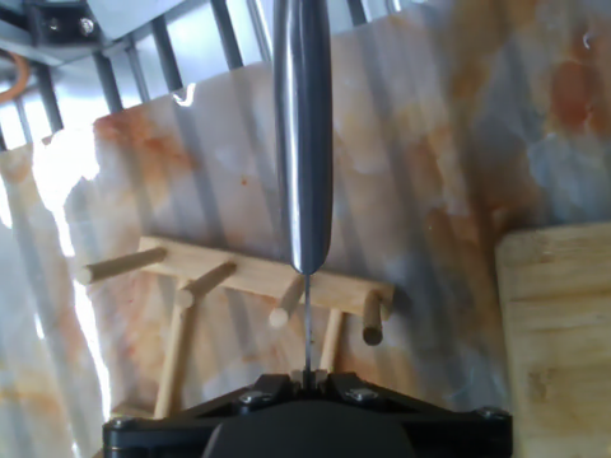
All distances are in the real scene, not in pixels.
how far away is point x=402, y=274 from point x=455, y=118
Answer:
Straight line: 9.8 centimeters.
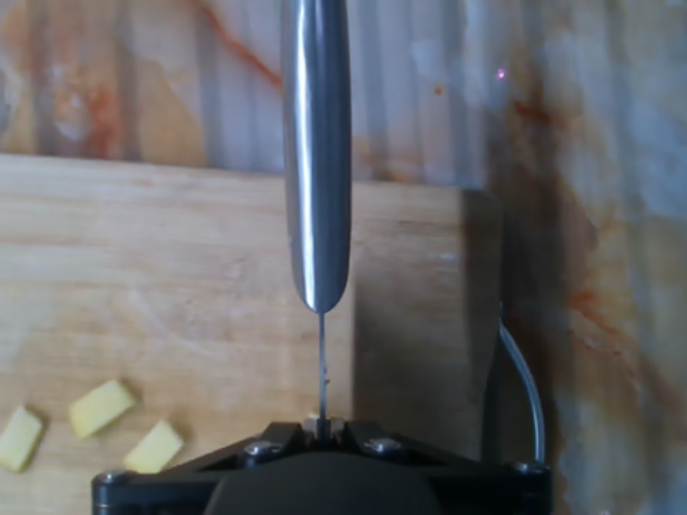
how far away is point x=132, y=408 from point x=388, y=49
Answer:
Straight line: 20.7 centimeters.
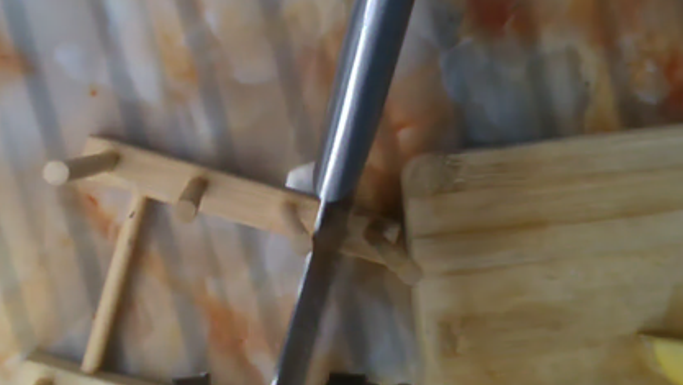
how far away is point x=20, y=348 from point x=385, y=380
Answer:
Straight line: 18.4 centimeters.
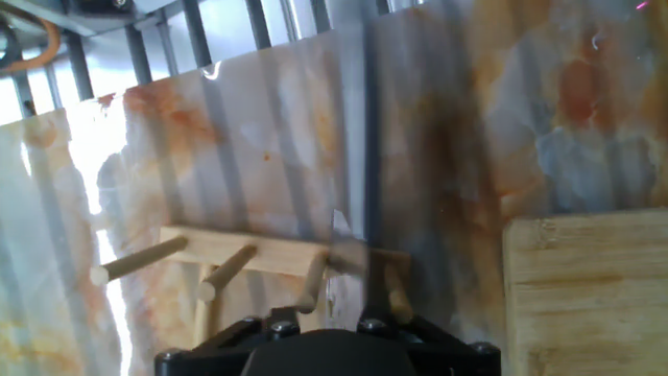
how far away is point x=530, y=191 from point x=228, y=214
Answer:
Straight line: 19.5 centimeters.
